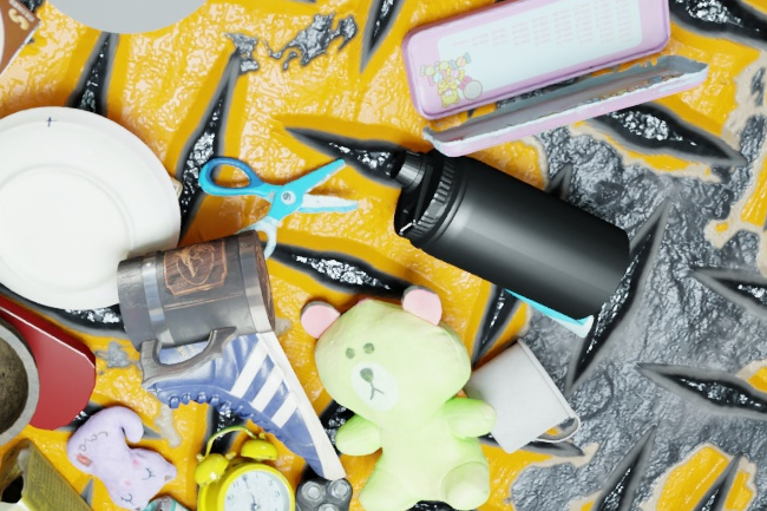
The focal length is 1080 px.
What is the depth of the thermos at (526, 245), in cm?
89.7
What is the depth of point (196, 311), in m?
0.789
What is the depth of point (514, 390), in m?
0.941
